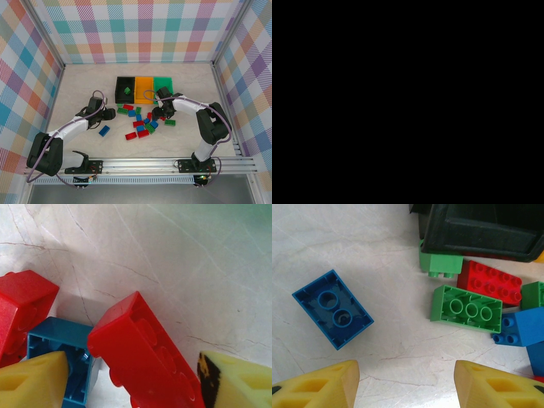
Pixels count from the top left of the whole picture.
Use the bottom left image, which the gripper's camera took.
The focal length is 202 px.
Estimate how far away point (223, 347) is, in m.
0.101
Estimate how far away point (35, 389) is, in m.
0.062
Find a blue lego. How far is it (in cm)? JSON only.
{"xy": [74, 334], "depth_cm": 9.8}
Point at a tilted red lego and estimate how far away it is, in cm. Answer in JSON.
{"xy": [144, 357], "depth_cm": 7.1}
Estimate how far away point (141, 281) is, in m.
0.100
